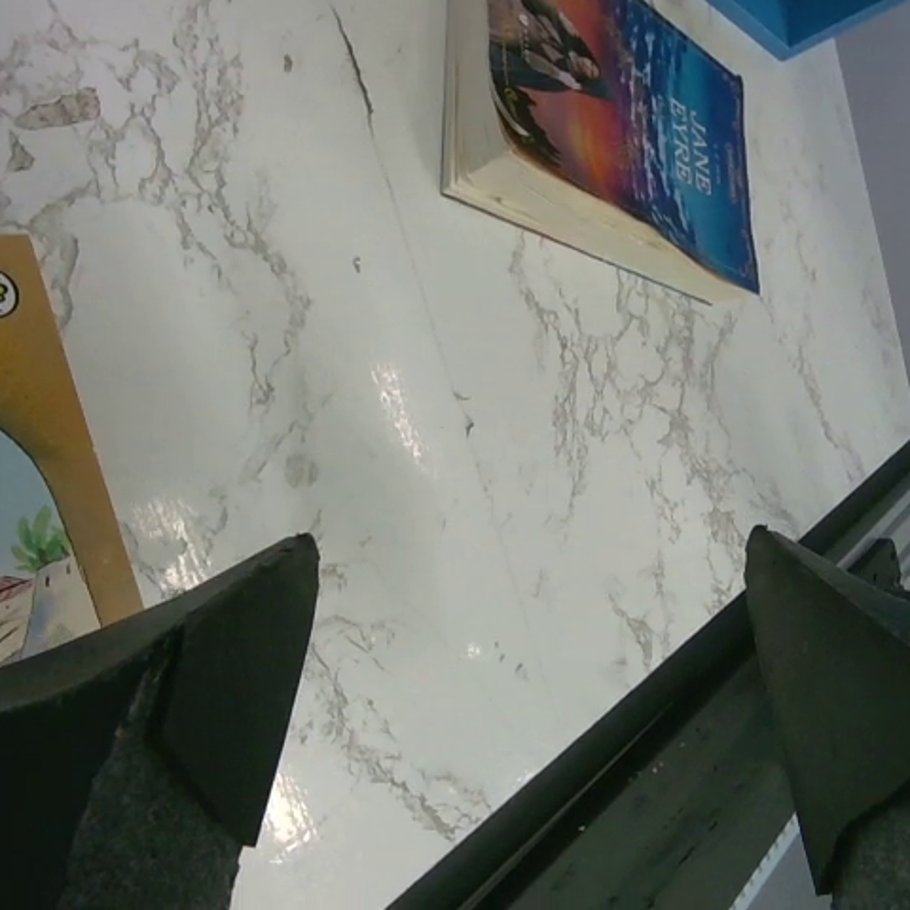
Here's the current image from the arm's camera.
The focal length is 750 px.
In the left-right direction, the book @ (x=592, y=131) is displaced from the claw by 0.03 m right.
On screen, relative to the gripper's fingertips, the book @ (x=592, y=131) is higher.
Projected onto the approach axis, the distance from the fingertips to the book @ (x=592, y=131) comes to 0.26 m.
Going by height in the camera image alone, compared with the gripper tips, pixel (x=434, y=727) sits lower.
